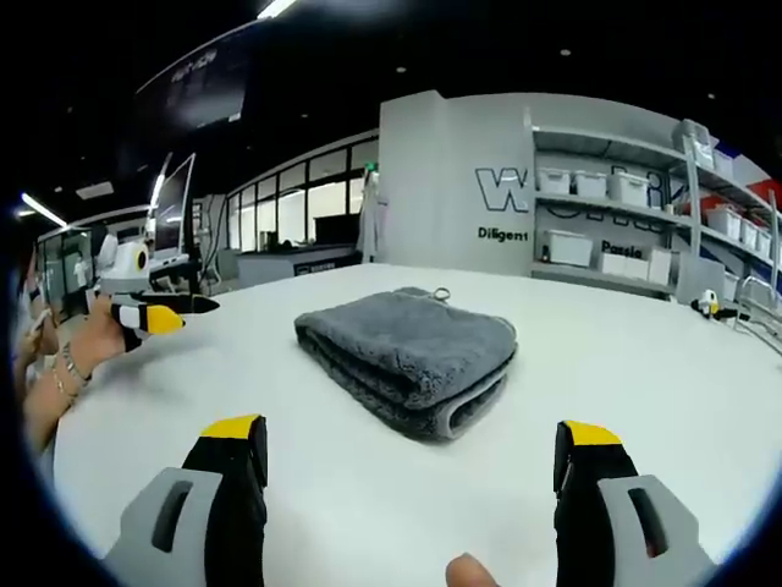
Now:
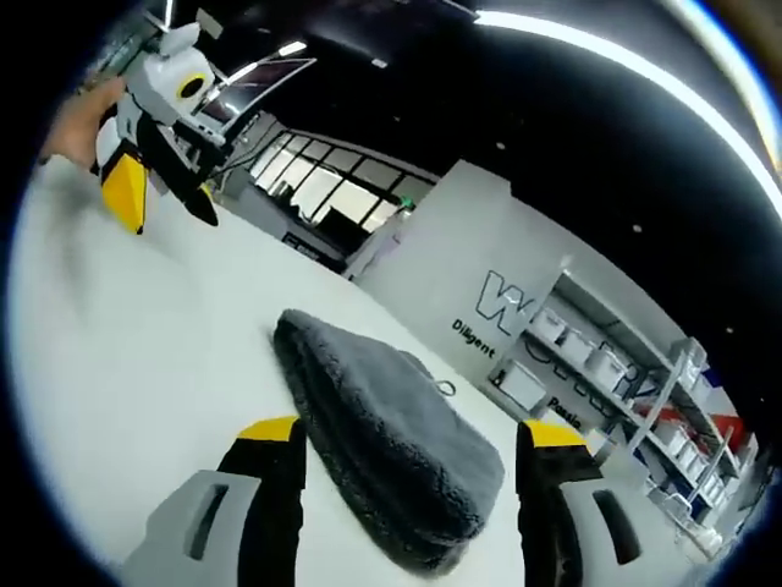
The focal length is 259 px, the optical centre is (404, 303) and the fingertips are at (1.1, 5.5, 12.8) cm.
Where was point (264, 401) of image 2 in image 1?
[304, 384]
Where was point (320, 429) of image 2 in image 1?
[345, 377]
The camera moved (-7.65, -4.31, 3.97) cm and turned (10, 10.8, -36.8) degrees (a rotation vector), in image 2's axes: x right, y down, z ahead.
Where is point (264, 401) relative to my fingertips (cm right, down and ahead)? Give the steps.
In image 1: (304, 384)
Lens distortion: too large to triangulate
Depth ≈ 19.4 cm
Right of the camera ≈ -12.4 cm
Down from the camera ≈ 8.7 cm
Offset = (right, down, depth) - fingertips = (-12.4, 8.7, 19.4) - (1.1, 5.5, 12.8) = (-13.5, 3.2, 6.6) cm
Is that point where the fingertips would close? no
